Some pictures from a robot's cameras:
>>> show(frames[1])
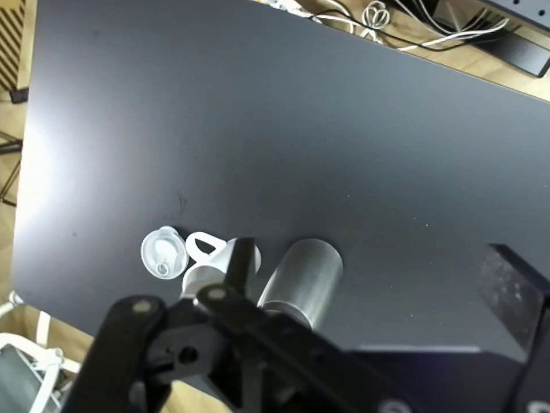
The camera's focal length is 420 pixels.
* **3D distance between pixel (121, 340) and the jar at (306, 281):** 459 mm
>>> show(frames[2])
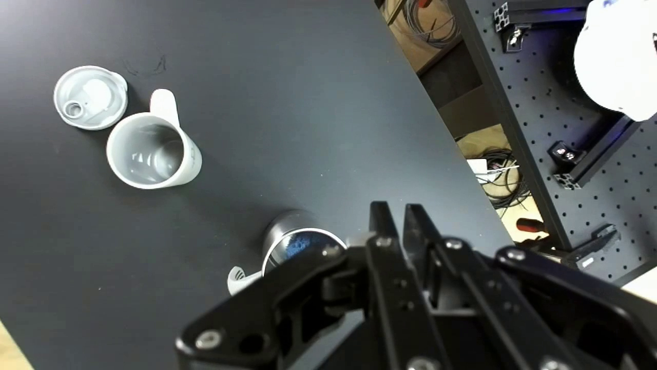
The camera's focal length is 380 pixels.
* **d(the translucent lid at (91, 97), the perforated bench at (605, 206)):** 774 mm
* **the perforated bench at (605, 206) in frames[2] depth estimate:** 586 mm
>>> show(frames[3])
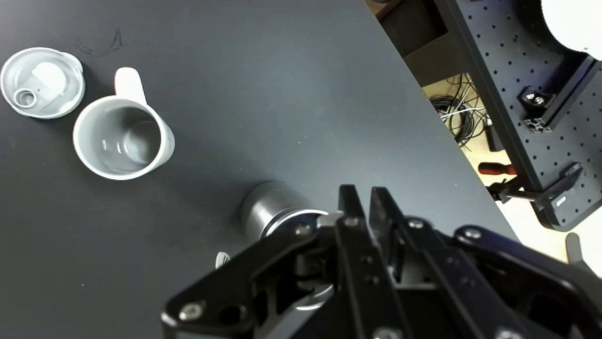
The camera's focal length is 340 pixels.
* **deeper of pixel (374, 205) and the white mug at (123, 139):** the white mug at (123, 139)
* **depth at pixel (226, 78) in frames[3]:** 490 mm
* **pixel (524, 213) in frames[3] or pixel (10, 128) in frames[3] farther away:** pixel (524, 213) in frames[3]
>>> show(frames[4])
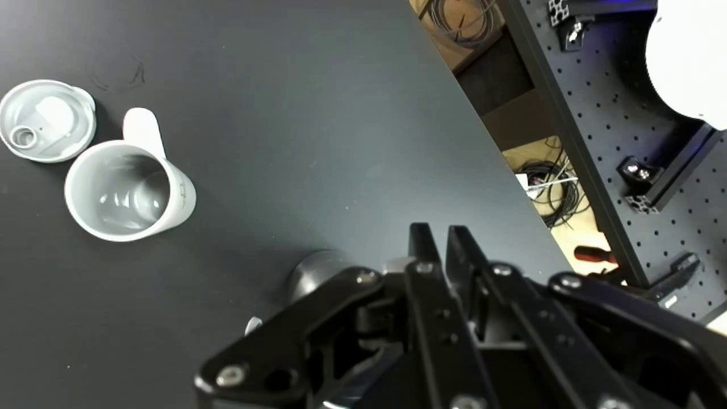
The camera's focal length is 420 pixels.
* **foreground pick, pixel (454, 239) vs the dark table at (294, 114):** pixel (454, 239)
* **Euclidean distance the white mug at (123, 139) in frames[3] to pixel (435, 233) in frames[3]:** 439 mm
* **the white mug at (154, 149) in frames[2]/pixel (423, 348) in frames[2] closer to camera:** pixel (423, 348) in frames[2]
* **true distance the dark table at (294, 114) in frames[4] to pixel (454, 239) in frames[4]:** 384 mm
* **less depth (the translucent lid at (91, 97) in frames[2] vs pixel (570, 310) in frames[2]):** pixel (570, 310) in frames[2]
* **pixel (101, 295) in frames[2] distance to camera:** 530 mm
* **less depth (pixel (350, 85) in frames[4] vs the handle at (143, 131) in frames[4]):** the handle at (143, 131) in frames[4]
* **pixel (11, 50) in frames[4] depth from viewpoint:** 450 mm
